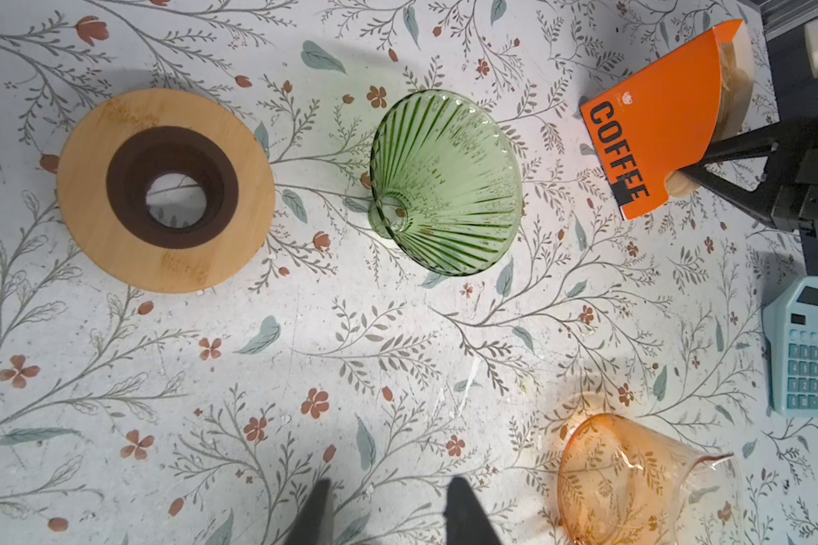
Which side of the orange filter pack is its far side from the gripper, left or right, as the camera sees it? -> right
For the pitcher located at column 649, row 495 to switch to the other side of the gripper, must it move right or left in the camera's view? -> left
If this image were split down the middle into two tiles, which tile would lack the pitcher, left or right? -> left
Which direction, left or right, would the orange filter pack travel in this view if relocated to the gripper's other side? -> left
